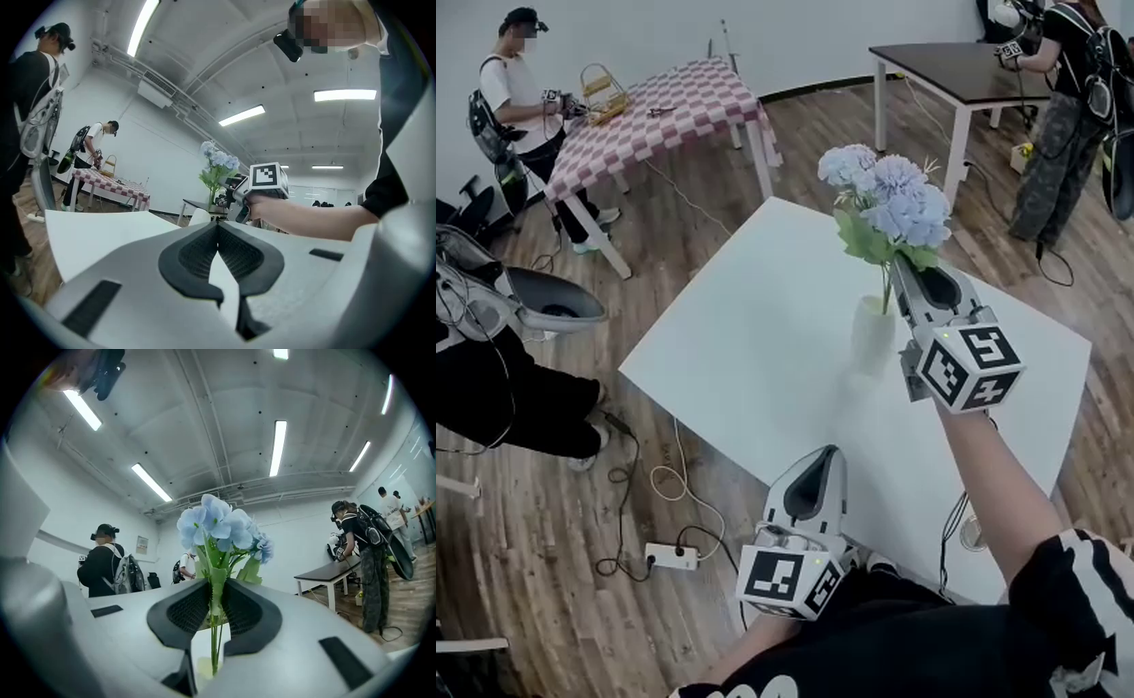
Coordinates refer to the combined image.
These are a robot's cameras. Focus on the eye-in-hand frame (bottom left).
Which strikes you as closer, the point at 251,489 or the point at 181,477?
the point at 181,477

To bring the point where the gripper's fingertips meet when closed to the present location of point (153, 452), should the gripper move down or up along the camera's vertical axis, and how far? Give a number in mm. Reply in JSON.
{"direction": "up", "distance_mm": 1646}

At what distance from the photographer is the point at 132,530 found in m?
2.519

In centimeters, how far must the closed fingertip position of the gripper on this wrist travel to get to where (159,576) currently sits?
395.6

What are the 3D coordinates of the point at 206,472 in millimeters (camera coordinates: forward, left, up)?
(2555, 324, 1402)

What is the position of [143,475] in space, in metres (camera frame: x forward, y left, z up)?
(1.615, 1.468, 0.982)

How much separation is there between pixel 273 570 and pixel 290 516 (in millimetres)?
1716

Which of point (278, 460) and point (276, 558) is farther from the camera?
point (276, 558)

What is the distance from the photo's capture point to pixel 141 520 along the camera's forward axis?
292.5 cm

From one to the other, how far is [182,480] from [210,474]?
789mm

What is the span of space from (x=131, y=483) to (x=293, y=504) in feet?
16.215

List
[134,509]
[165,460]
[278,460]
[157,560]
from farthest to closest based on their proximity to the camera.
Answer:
[157,560]
[134,509]
[165,460]
[278,460]

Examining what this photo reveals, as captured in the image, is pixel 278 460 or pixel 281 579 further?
pixel 281 579

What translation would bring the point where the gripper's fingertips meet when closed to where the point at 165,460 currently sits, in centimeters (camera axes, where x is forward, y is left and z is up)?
(189.4, 124.3, 156.3)

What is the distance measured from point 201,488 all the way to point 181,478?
0.692 metres

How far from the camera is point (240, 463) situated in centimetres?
252.1

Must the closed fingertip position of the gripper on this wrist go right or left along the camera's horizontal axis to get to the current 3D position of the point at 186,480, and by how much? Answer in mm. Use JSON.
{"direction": "left", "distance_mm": 901}

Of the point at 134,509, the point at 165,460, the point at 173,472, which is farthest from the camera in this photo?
the point at 134,509

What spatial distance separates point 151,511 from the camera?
9.334ft

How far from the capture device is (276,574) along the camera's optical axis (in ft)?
7.850

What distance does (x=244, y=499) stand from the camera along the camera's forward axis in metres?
2.797

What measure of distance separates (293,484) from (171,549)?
4.788 metres

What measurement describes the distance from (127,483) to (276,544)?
447.4 centimetres

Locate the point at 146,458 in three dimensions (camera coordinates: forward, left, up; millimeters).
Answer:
(1820, 1646, 1512)

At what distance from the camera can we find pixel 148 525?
10.460ft

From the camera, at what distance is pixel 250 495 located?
3.167 meters

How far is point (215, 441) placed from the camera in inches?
73.58
